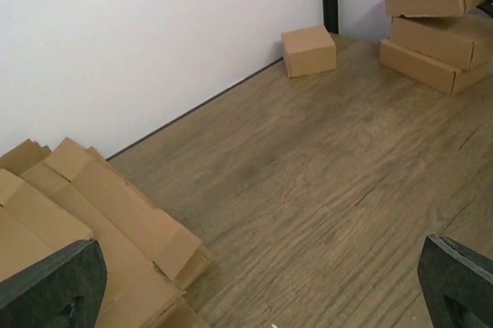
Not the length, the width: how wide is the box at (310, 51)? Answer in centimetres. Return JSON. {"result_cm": 10.9}
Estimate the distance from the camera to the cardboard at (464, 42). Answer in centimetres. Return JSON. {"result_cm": 56.4}
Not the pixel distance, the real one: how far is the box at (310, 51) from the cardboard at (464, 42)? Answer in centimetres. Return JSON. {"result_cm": 28.4}
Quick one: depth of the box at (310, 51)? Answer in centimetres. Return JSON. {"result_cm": 72.6}
